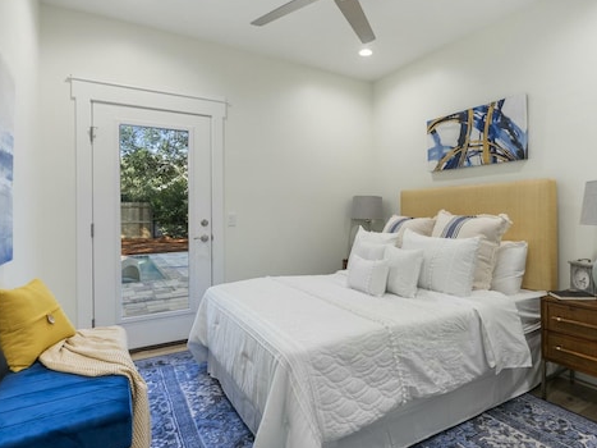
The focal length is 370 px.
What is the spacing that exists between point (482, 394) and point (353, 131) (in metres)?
3.18

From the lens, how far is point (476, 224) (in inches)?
105

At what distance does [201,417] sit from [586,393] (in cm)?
248

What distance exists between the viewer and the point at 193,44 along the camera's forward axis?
11.9 feet

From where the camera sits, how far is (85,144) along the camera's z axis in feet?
10.8

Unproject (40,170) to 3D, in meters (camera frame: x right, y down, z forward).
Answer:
(-1.95, -0.41, 3.11)

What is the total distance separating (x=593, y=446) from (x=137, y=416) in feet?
7.28

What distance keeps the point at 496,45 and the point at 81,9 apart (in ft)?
11.3

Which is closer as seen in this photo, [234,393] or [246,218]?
[234,393]

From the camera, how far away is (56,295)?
323cm

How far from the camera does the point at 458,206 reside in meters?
3.23

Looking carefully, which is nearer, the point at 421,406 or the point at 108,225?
the point at 421,406

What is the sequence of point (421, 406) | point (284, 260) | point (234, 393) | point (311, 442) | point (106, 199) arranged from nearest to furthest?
point (311, 442) < point (421, 406) < point (234, 393) < point (106, 199) < point (284, 260)

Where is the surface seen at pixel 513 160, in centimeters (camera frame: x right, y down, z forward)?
(176, -52, 286)

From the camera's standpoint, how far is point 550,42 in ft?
8.51

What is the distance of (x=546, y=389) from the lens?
2.32 metres

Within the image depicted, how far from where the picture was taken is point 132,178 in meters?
3.49

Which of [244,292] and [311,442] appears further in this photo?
[244,292]

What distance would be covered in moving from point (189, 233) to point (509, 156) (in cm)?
291

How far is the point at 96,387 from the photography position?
5.50 ft

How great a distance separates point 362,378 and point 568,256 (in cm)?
194

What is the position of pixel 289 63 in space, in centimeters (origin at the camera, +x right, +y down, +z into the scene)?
(-8, -175, 407)

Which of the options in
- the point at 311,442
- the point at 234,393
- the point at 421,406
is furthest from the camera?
the point at 234,393
